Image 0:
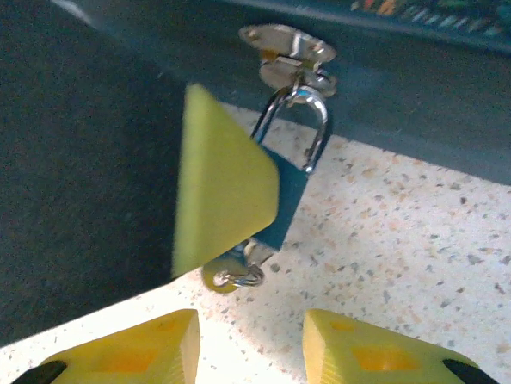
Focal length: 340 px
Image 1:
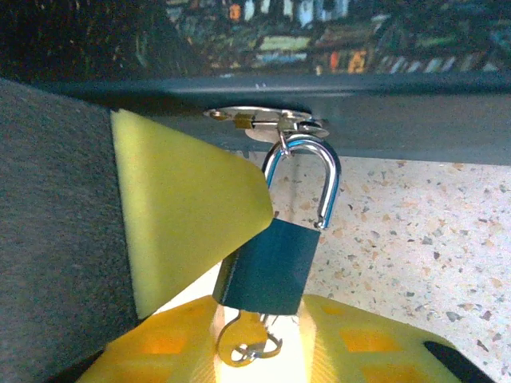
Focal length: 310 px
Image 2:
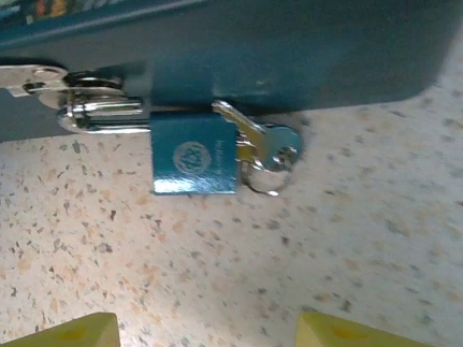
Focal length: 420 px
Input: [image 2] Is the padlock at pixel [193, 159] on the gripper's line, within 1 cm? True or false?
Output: false
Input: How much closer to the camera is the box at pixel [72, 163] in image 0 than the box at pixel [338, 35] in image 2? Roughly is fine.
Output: 2 cm
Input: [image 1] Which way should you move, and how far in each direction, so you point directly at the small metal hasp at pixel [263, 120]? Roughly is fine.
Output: right 0 cm, up 5 cm
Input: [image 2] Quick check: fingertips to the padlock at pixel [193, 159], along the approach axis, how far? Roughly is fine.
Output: around 4 cm
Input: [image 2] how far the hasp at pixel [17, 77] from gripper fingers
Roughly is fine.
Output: around 7 cm
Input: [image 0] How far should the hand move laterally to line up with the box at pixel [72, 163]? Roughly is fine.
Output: left 3 cm
